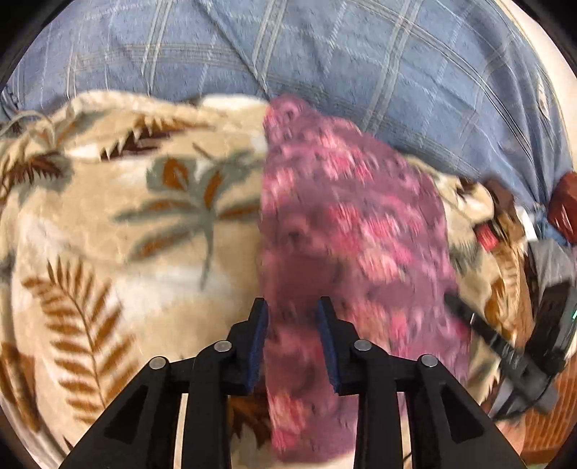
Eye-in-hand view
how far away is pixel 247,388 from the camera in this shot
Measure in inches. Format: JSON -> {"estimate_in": 2.4}
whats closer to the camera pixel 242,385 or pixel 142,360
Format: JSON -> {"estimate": "pixel 242,385"}
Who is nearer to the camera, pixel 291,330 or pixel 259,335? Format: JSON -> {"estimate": "pixel 259,335"}
